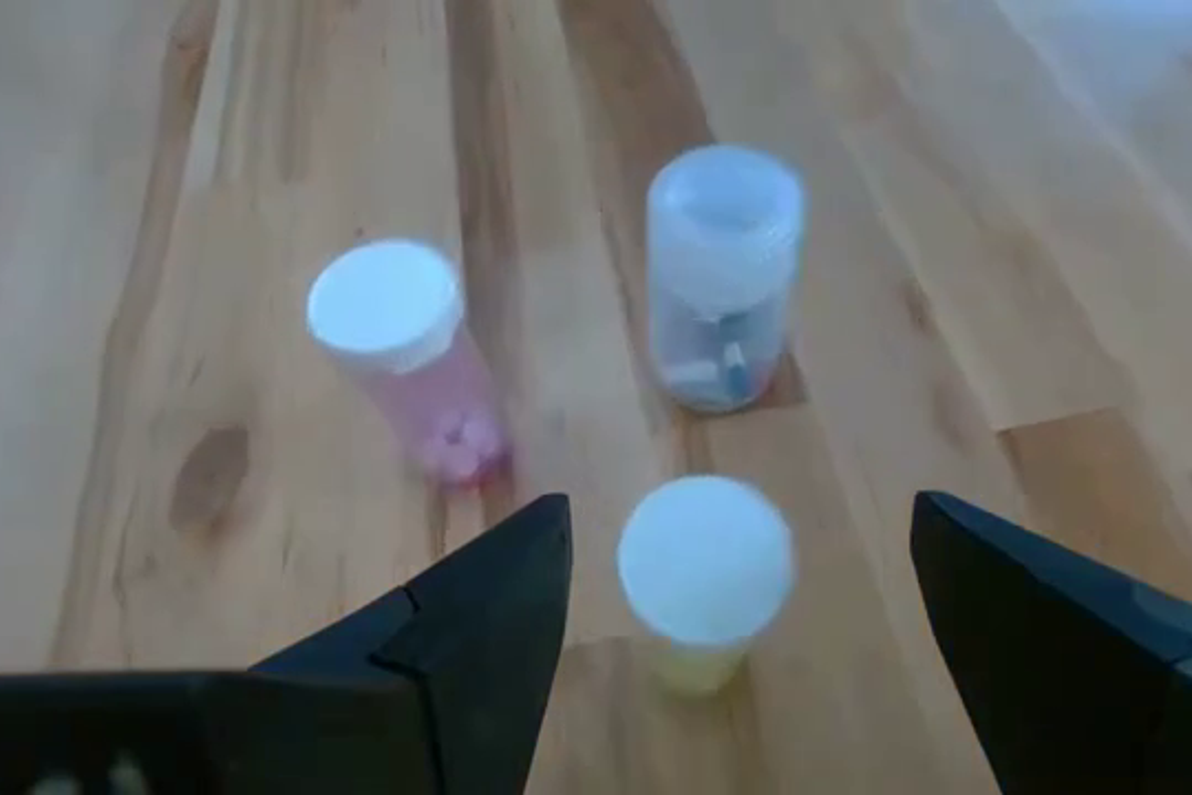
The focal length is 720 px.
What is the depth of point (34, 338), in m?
0.196
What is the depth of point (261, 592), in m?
0.161
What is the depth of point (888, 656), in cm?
15.7
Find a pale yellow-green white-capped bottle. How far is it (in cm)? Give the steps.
Pixel: (703, 579)
Edge pixels: (632, 611), (793, 546)
Apparent span = sqrt((793 - 632)^2 + (611 - 546)^2) = 174 px
Physical span: about 3.3 cm
Distance = focal length * physical span / apparent span = 720 * 3.3 / 174 = 13.7 cm
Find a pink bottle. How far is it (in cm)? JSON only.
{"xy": [405, 352], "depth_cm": 12.5}
